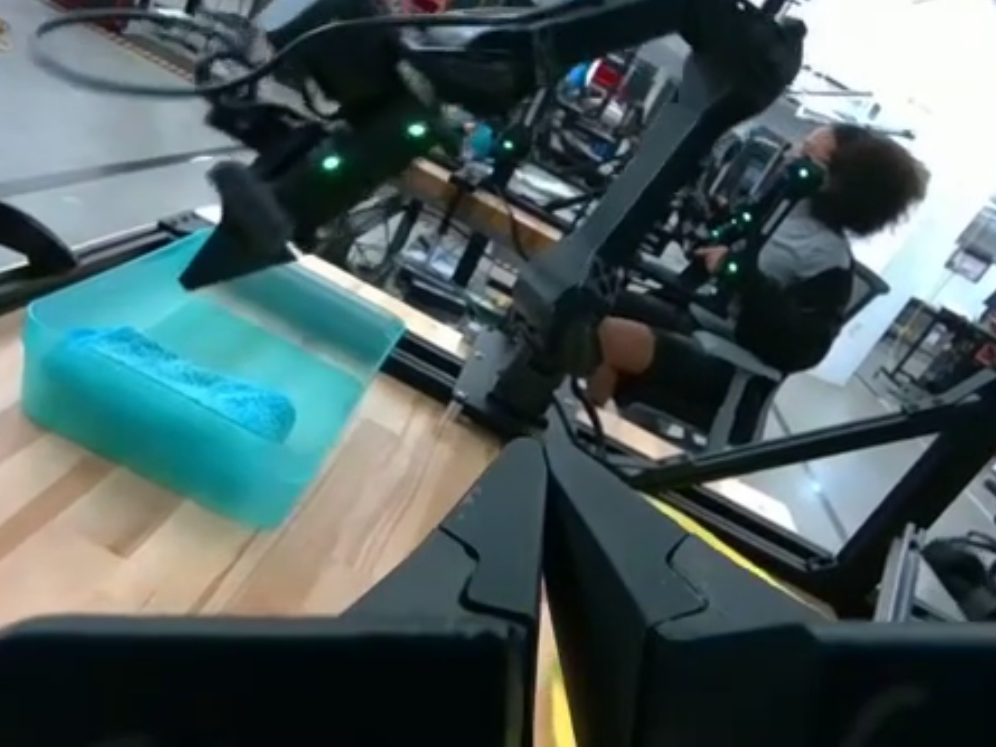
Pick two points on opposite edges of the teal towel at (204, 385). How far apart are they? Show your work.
Actual size ≈ 14.4 cm
Endpoints: (78, 329), (292, 424)
Size in pixels = √((292 - 78)² + (424 - 329)²) = 234 px
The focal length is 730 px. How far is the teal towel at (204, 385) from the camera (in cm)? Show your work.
Distance from the camera = focal length × actual size / size in pixels = 730 × 14.4 / 234 = 44.9 cm
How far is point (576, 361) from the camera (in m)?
0.664
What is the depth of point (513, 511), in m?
0.080
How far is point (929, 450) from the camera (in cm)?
64.9
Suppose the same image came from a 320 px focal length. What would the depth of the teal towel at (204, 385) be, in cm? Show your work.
Distance from the camera = focal length × actual size / size in pixels = 320 × 14.4 / 234 = 19.7 cm
